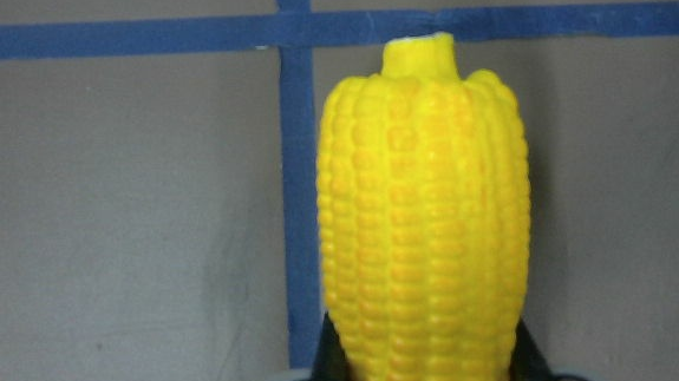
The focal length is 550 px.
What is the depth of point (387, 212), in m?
0.119
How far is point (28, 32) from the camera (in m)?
0.158
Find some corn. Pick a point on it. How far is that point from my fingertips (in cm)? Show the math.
Where the fingertips would meet: pixel (421, 343), depth: about 16.0 cm
Corn: pixel (423, 188), depth: about 11.8 cm
Forward = object depth - fingertip depth = 11.8 - 16.0 = -4.2 cm
Right of the fingertips: about -0.3 cm
Down from the fingertips: about -4.9 cm
Straight-line distance = sqrt(forward^2 + right^2 + down^2) = sqrt((-4.2)^2 + (-0.3)^2 + (-4.9)^2) = 6.5 cm
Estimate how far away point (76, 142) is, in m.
0.161
